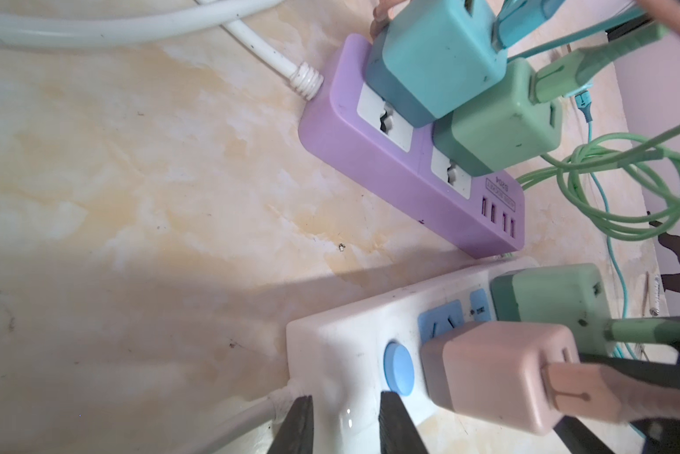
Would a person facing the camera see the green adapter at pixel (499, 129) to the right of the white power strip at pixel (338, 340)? No.
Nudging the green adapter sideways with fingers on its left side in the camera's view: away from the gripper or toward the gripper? Away from the gripper.
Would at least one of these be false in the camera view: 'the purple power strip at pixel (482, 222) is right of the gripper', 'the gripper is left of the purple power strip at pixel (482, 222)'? No.
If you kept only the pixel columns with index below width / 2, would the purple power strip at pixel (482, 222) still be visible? No.
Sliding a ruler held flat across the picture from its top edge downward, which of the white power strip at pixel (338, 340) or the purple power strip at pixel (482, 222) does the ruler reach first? The purple power strip.
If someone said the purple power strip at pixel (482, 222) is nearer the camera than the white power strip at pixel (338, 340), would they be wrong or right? Wrong.
